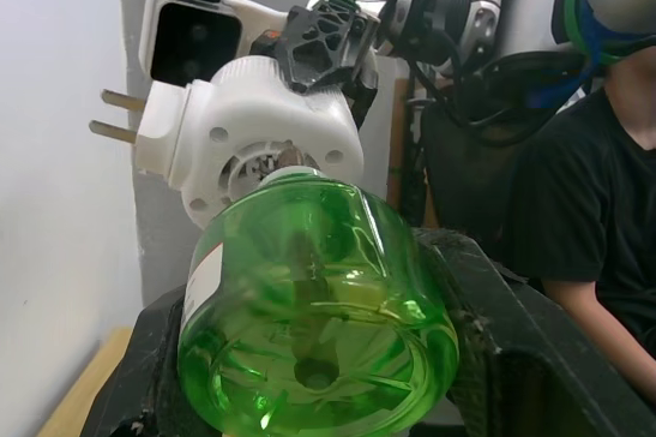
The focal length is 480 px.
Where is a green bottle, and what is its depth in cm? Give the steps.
Location: (318, 345)
Edge pixels: (179, 372), (420, 264)
Apparent size = √((420 − 179)² + (372 − 264)²) = 264 px
True size ≈ 4.0 cm
Distance from the camera = focal length × true size / apparent size = 480 × 4.0 / 264 = 7.3 cm
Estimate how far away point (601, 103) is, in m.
0.875
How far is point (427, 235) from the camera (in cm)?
8.5
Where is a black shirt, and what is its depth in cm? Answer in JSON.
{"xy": [579, 225], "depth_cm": 84.6}
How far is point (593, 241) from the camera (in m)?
0.849
